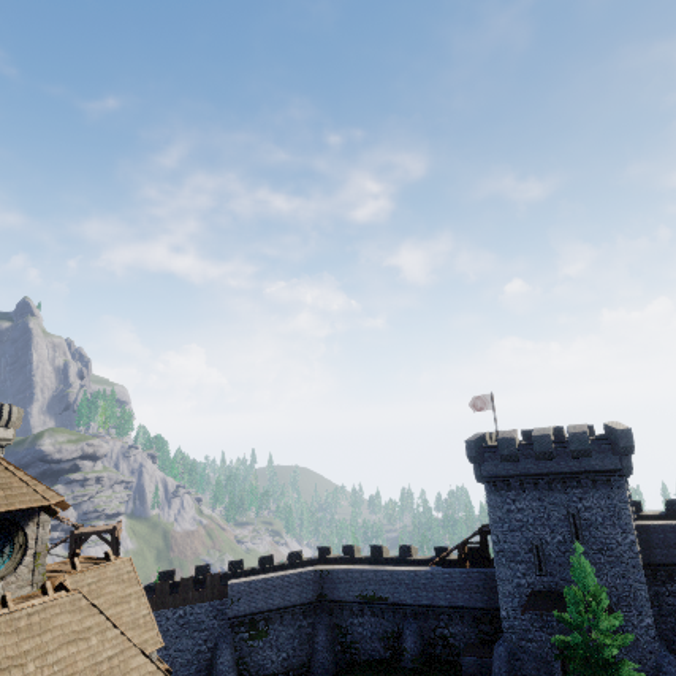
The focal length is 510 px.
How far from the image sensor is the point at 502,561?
37701mm

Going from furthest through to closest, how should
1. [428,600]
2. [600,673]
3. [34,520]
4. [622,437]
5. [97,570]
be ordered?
[428,600]
[622,437]
[600,673]
[97,570]
[34,520]

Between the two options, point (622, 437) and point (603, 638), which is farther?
point (622, 437)

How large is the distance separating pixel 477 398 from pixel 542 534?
1320 centimetres

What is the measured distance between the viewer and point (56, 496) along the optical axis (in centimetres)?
2146

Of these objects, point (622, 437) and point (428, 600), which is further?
point (428, 600)

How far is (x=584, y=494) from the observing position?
3551 cm

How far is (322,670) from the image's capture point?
1786 inches

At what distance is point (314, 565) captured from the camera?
5219 centimetres

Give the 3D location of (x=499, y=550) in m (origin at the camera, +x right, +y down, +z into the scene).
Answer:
(12.24, 15.57, 37.91)

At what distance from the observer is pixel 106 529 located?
4390 centimetres

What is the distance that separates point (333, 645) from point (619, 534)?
26.8 meters

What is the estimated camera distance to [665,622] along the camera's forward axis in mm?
34639

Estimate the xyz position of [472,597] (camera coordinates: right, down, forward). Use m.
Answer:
(11.06, 20.52, 41.33)

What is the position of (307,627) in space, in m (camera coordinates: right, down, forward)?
(-2.18, 25.35, 47.39)

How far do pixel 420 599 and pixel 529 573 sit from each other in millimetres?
10618

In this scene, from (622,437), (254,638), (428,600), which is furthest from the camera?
(254,638)

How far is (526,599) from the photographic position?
36572 mm

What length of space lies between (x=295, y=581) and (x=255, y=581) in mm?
3466

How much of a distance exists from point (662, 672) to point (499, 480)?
47.7 feet

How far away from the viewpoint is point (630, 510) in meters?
34.2

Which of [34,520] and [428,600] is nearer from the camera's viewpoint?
[34,520]

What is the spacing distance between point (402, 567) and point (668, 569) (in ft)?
67.2
